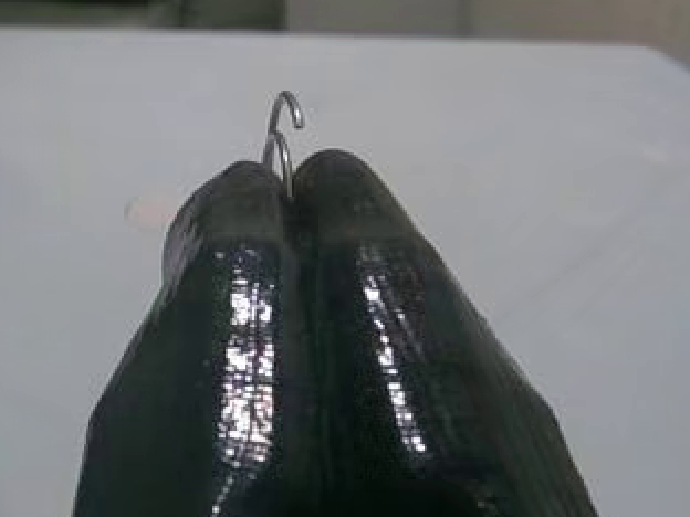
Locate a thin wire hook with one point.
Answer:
(273, 131)

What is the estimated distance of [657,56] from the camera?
78.3 centimetres

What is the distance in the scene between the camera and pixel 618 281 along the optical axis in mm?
379

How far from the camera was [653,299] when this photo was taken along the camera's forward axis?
0.367 metres

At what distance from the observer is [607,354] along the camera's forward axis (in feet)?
1.076

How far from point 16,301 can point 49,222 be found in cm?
7.1

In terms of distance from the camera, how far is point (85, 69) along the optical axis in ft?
2.533

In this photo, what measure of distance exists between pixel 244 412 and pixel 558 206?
1.319ft

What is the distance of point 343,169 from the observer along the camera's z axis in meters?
0.093

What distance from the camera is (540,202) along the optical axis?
1.482ft

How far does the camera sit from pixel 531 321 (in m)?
0.344

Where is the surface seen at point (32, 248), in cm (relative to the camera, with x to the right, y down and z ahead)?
(-12.7, -0.4, 35.6)

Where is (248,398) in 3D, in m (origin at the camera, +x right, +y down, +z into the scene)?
(-0.007, 0.009, 0.063)
